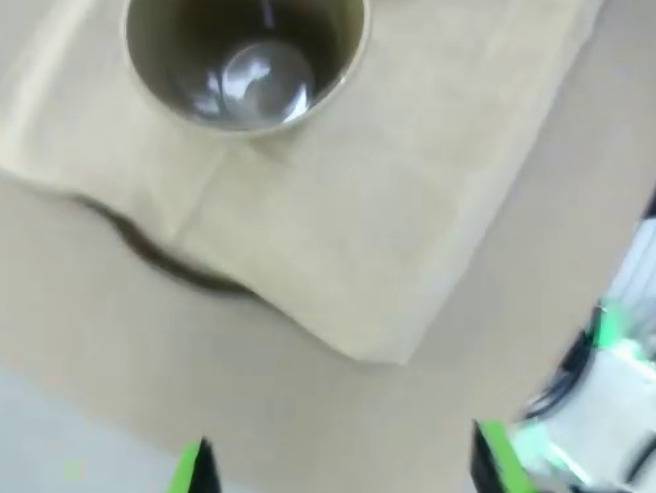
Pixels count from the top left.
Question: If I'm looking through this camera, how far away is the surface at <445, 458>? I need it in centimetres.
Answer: roughly 36.7 cm

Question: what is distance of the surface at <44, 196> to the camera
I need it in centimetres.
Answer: roughly 29.9 cm

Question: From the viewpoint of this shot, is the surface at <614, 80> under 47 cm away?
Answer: yes

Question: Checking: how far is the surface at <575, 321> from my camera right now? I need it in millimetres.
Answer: roughly 356 mm

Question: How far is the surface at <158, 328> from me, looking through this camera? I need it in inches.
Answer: roughly 12.7 in

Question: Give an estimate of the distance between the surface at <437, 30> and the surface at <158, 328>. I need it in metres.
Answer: roughly 0.286 m

